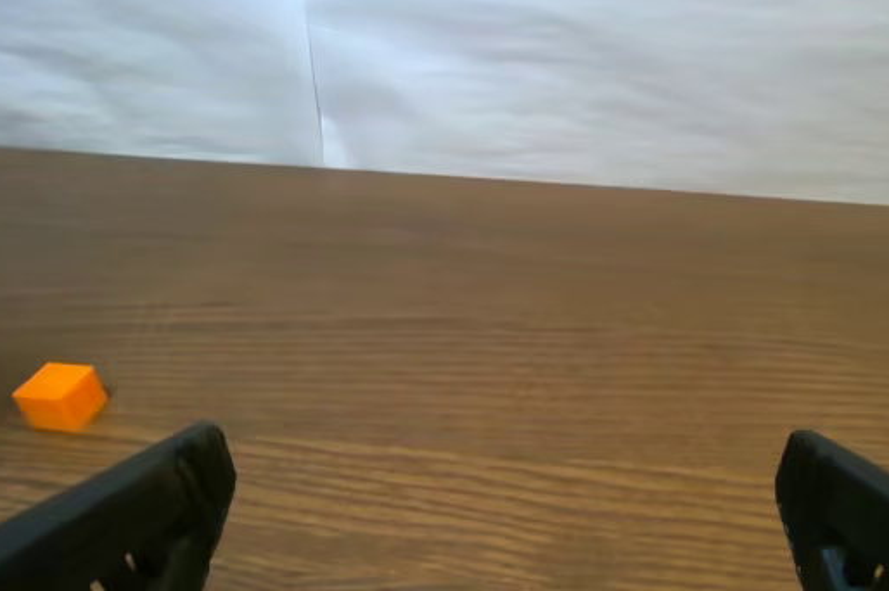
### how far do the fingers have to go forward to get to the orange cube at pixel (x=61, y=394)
163 millimetres

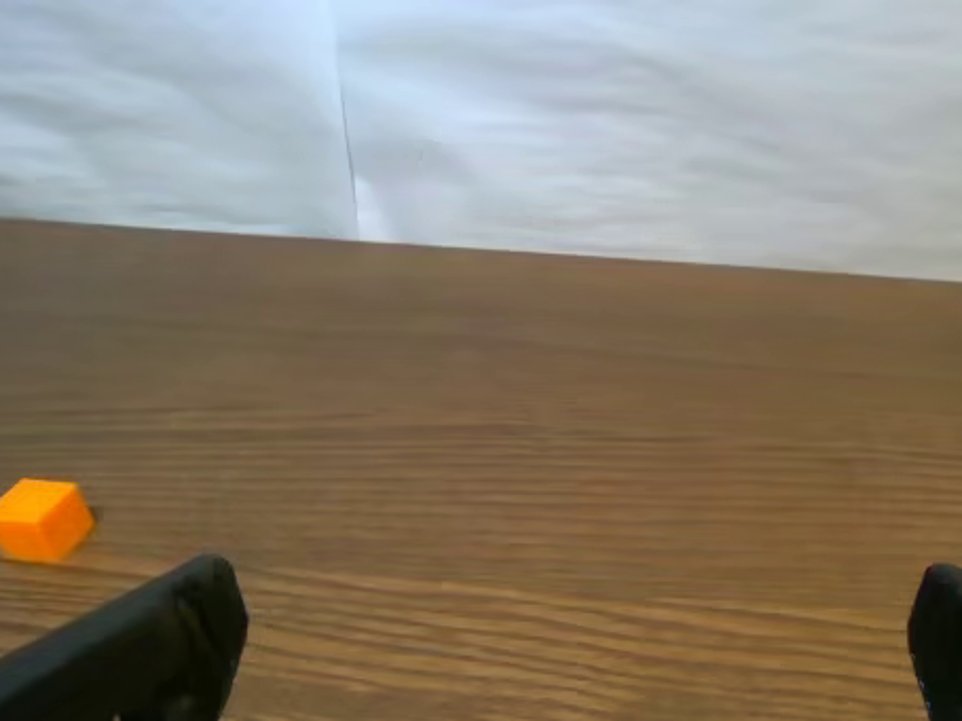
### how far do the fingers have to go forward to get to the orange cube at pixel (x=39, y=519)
163 millimetres

